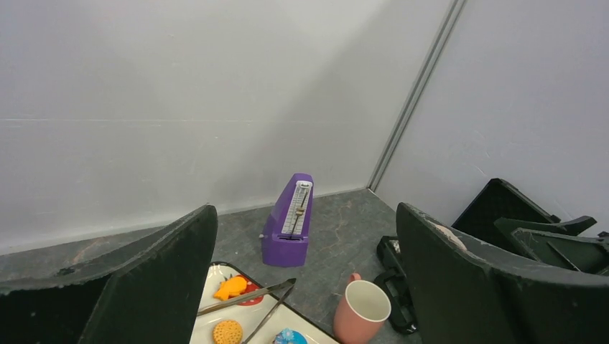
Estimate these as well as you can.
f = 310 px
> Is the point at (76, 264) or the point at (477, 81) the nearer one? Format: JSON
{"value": "point at (76, 264)"}
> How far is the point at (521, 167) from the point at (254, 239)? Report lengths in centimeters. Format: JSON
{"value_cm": 65.5}
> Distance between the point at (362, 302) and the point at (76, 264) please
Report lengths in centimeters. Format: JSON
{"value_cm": 51.0}
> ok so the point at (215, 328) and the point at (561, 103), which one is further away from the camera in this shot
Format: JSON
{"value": "point at (561, 103)"}
